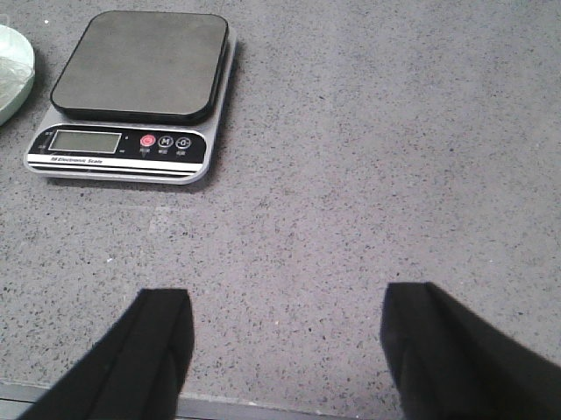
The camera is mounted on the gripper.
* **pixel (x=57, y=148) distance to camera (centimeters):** 35
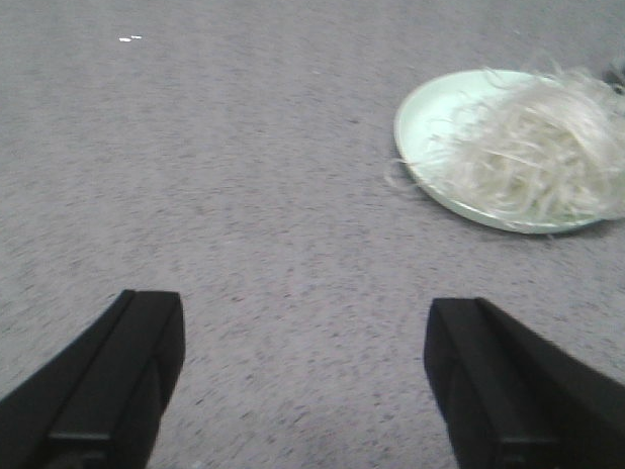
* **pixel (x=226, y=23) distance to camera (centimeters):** 54
